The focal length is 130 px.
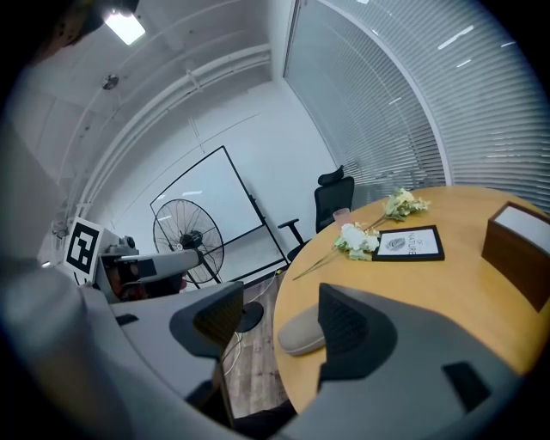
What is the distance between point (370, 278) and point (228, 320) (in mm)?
359

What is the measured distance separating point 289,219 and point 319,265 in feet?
3.972

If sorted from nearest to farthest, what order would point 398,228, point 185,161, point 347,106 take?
1. point 398,228
2. point 347,106
3. point 185,161

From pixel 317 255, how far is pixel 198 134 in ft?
6.787

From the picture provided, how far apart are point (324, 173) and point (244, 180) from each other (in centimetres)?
100.7

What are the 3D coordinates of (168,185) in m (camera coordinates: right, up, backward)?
(-1.595, 0.498, -1.521)

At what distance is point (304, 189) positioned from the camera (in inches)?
62.05

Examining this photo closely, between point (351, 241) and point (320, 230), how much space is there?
3.392ft

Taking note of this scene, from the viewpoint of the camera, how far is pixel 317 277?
0.395 metres

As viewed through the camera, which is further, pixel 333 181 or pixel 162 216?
pixel 333 181

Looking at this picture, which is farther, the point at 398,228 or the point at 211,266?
the point at 211,266

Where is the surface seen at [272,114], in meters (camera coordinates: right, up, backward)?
(-0.066, 1.382, -1.438)

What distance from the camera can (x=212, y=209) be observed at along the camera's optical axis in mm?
1256

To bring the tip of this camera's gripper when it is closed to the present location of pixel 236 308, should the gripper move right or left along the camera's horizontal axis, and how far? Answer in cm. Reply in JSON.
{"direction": "left", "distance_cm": 2.2}

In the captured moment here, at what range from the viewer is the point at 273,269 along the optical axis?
1.800 metres

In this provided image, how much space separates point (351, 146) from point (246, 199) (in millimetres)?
1113

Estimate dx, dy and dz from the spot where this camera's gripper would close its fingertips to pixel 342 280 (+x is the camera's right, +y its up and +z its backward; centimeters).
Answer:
(19.1, -12.2, -22.2)

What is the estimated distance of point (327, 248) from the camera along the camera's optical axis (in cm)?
51.8

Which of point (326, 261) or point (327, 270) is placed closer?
point (327, 270)

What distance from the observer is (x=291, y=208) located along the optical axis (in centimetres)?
162.1

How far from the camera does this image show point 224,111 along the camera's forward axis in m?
1.425

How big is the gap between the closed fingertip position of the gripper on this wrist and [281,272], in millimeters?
1846

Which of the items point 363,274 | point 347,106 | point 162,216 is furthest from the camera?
point 162,216

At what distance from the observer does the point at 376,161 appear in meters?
0.823

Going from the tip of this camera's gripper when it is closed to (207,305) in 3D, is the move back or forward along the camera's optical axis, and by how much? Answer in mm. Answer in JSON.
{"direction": "back", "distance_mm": 54}

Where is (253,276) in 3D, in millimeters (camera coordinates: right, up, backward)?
(-363, -836, -1797)

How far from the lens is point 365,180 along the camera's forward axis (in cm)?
105.9
